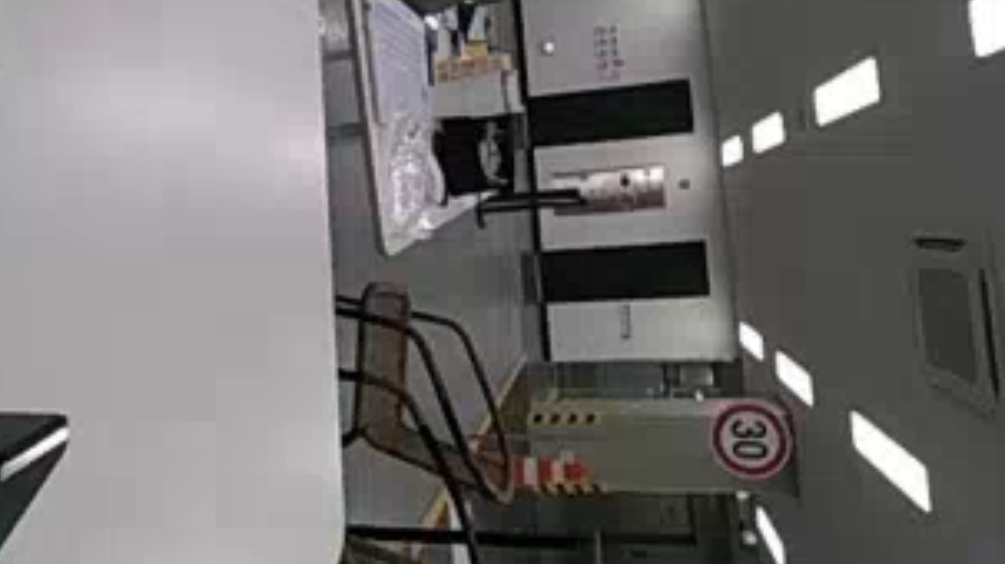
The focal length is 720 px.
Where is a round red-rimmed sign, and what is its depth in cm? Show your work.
Location: (751, 439)
Edge pixels: (714, 441), (791, 441)
Apparent size = 791 − 714 = 77 px
Physical size ≈ 43.9 cm
Distance from the camera = focal length × physical size ÷ apparent size = 720 × 43.9 ÷ 77 = 410.5 cm
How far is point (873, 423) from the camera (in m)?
4.843
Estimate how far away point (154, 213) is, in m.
0.422
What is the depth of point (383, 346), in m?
1.923
